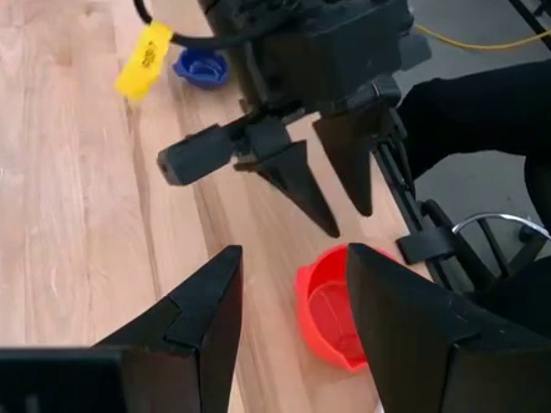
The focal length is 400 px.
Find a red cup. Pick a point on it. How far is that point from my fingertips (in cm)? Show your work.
Where the fingertips would meet: pixel (298, 263), depth ≈ 11.0 cm
Red cup: pixel (327, 299), depth ≈ 32.4 cm
Forward = object depth − fingertip depth = 32.4 − 11.0 = 21.4 cm
Right of the fingertips ≈ 4.4 cm
Down from the fingertips ≈ 6.6 cm
Distance = √(forward² + right² + down²) = √(21.4² + 4.4² + 6.6²) = 22.8 cm
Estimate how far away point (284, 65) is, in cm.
21.3
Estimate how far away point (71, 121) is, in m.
0.381
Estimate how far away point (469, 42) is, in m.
1.865
